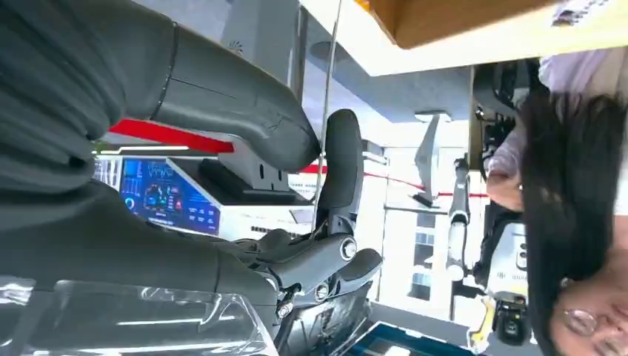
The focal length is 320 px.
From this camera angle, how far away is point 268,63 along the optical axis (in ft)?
3.714

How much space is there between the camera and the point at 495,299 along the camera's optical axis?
159.1cm

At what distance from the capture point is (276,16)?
1.159 m

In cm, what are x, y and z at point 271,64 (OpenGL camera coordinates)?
(-15.4, 41.1, -113.9)

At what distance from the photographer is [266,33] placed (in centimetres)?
112.5

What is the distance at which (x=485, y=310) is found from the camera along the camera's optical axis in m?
1.610

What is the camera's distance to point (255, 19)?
3.587 feet

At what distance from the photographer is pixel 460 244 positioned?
1702mm

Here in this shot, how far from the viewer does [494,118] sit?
5.707 feet

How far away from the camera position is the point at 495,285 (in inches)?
62.71
